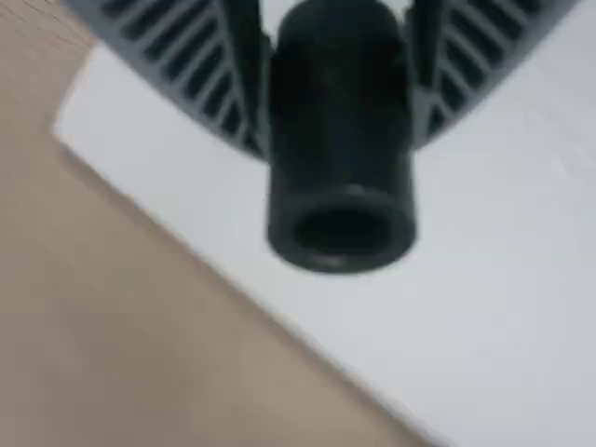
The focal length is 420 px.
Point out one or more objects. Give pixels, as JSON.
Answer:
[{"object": "black sleeve", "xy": [340, 185]}]

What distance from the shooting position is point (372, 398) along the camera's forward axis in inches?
12.04

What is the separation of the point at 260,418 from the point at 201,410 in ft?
0.130

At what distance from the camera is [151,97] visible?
290 mm

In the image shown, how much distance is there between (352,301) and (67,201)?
0.203 m

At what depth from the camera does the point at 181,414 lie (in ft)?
0.894

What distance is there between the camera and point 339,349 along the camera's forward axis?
1.003 feet

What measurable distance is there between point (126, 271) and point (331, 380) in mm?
160

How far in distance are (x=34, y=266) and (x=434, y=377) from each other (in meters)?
0.284

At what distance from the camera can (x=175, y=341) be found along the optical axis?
27.7 centimetres

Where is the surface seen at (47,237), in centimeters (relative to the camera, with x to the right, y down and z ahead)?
(-16.3, 0.8, 26.3)

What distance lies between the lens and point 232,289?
0.291m

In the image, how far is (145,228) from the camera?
279mm

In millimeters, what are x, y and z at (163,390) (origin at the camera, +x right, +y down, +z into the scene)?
(-93, 107, 271)

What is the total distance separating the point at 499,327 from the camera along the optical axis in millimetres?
332
